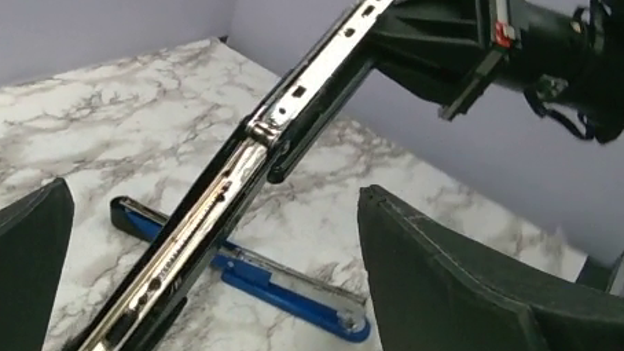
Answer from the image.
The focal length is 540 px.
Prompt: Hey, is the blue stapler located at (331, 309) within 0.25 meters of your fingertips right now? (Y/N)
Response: N.

